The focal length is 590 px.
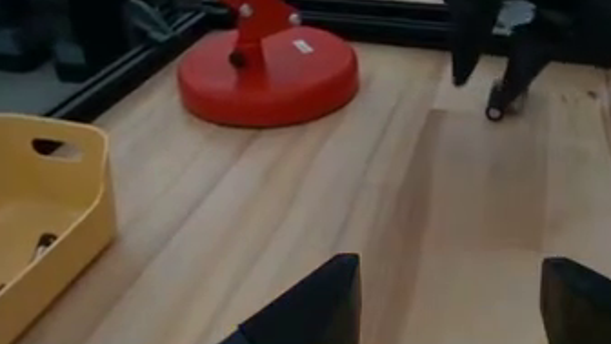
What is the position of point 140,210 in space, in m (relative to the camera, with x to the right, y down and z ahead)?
(-0.099, 0.023, 0.380)

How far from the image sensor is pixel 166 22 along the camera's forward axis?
0.572 m

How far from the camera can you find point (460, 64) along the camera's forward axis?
0.414m

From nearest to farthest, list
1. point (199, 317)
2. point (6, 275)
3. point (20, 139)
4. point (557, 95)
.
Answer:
point (199, 317) < point (6, 275) < point (20, 139) < point (557, 95)

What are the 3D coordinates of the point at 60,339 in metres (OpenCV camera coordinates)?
(-0.114, 0.080, 0.298)

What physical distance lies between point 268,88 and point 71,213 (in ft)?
0.529

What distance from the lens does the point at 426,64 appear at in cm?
52.1

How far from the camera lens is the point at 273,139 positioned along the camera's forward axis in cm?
43.5

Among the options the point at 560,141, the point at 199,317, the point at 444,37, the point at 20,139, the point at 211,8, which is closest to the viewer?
the point at 199,317

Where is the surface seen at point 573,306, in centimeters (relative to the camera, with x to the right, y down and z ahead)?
(4.1, 2.1, 8.5)

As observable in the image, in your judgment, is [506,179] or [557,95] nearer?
[506,179]

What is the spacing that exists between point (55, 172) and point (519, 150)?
29.5 cm

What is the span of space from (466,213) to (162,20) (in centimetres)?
35.1

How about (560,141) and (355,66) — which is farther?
(355,66)

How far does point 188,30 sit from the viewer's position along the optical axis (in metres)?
0.578

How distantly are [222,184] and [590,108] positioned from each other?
28.6 centimetres

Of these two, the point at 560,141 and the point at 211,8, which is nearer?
the point at 560,141

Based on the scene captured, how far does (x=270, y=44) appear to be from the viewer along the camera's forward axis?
0.501m

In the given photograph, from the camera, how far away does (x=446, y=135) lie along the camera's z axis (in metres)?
0.422

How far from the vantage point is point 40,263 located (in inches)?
11.51

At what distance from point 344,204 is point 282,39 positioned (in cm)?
19.9

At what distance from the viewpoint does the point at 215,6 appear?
0.617 m

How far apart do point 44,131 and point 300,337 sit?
12.68 inches
